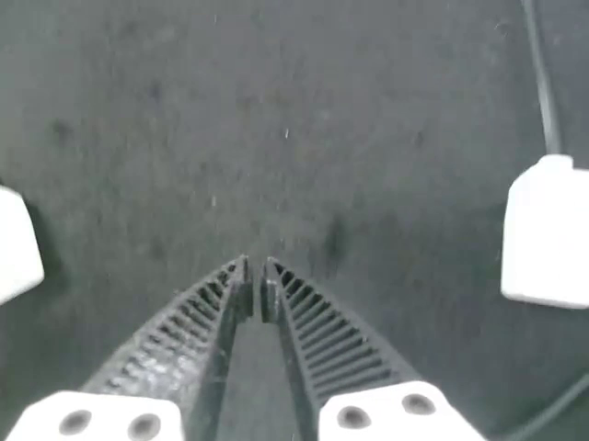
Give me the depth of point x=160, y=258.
roughly 19.3 centimetres
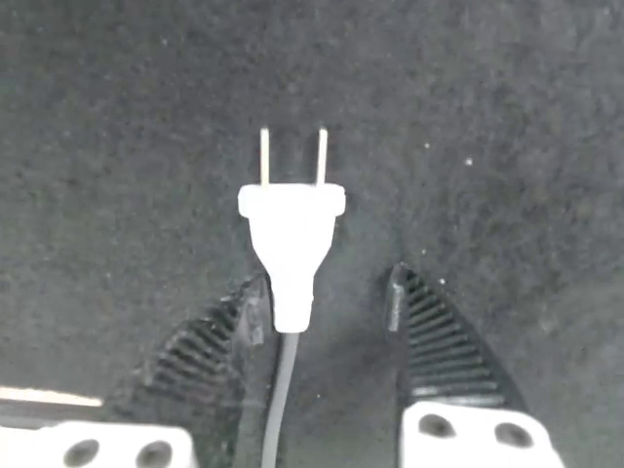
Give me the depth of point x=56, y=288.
roughly 11.8 centimetres
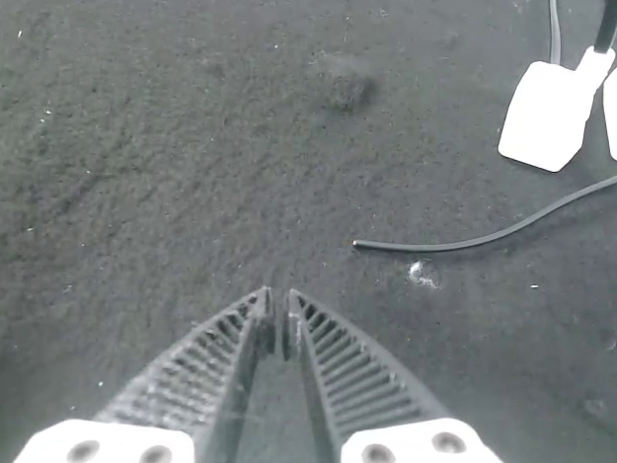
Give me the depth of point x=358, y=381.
roughly 9.3 centimetres
